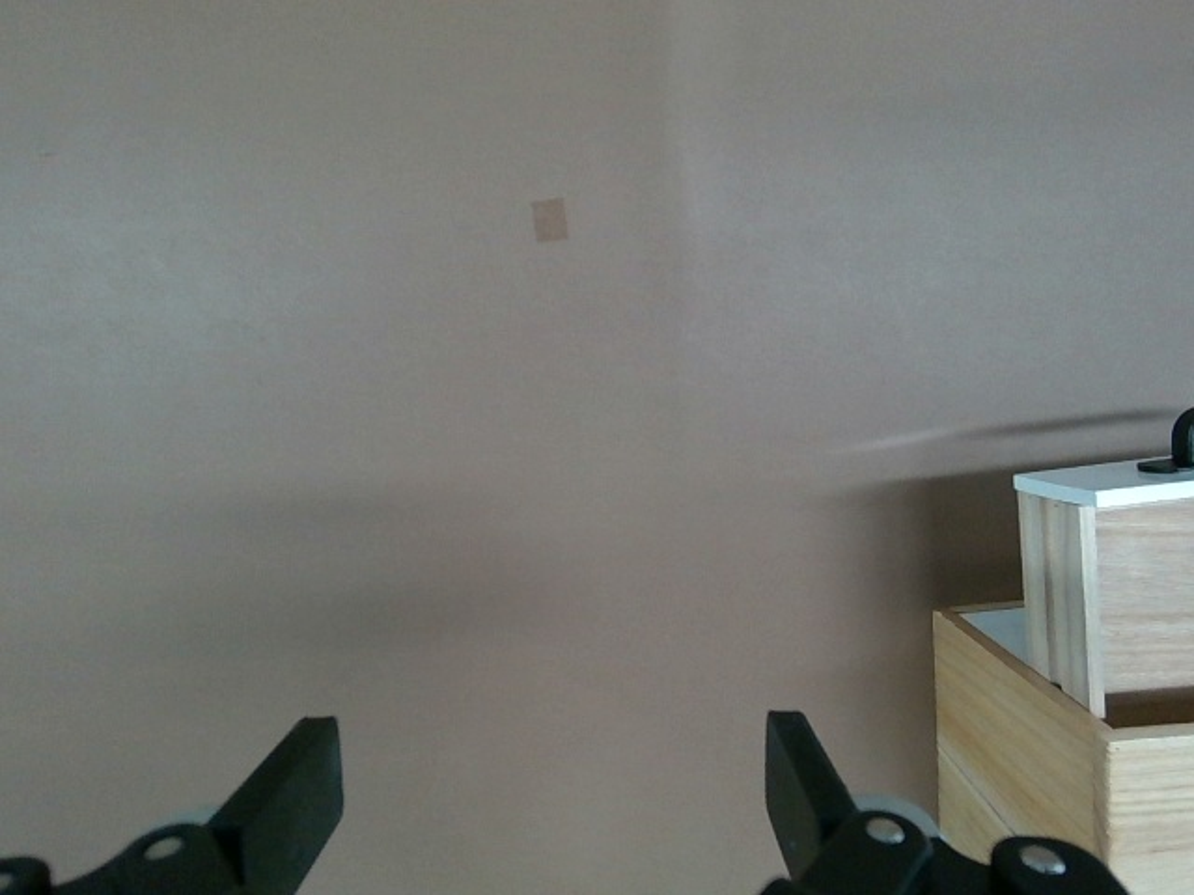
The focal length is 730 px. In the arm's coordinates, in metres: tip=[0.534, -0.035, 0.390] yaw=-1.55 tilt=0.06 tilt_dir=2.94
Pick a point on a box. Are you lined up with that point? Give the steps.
Box: at (1133, 532)
Going straight down, the gripper lands at: (596, 462)
Gap right in the image ≈ 0.330 m
Gap up in the image ≈ -0.029 m
Image right, in the arm's axes = (cos(yaw), sin(yaw)) = (cos(-1.55), sin(-1.55)) = (0.021, -1.000)
Image up, in the arm's axes = (-sin(yaw), cos(yaw)) = (1.000, 0.021)
Move = gap right × image right + gap up × image up = 0.330 × (0.021, -1.000) + (-0.029) × (1.000, 0.021) = (-0.022, -0.331) m
Goal = tip + move = (0.534, -0.035) + (-0.022, -0.331) = (0.512, -0.366) m
Distance to move = √((-0.022)² + (-0.331)²) = 0.332 m
Lined up (within 0.02 m)? 0.332 ≥ 0.02, so no
